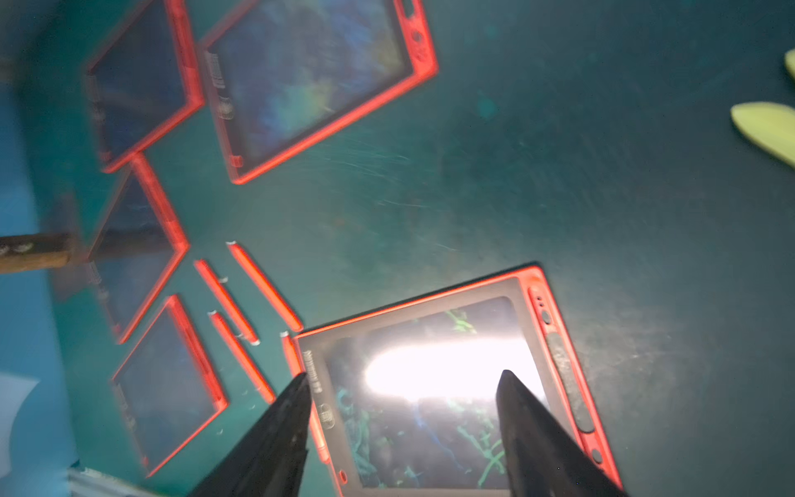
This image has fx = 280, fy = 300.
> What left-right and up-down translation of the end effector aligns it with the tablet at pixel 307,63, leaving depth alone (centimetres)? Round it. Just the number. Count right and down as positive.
[-8, -10]
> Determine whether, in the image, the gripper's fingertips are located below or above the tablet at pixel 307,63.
below
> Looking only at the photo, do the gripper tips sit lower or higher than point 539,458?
higher
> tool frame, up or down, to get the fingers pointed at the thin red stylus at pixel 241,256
down
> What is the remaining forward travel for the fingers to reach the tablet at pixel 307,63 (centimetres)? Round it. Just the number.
22
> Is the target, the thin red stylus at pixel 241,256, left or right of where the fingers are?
left
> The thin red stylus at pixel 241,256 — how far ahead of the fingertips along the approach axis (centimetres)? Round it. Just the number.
18
